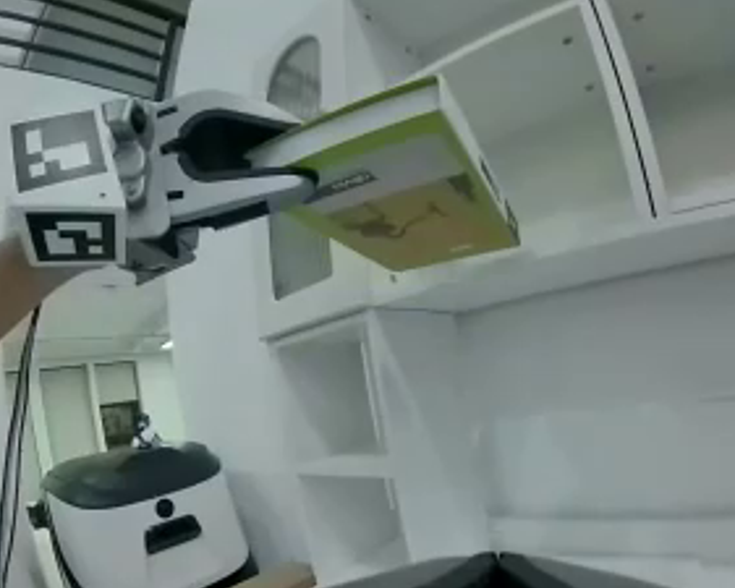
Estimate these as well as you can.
Depth to the book at (x=414, y=186), please. (Unit: millimeters)
305 mm.

distance camera point (x=579, y=90)
(Unit: millimeters)
571 mm.

What's the distance from my viewpoint to point (x=498, y=369) (millimeters)?
714 mm.

How far back from the lens is point (x=249, y=463) (millimeters)?
1346 mm.

quick q: point (x=302, y=388) farther from cam than point (x=636, y=304)? Return a boolean.
True

How far apart, point to point, are point (x=636, y=304) and the book at (x=414, y=186) (millimeters)?
470 mm.

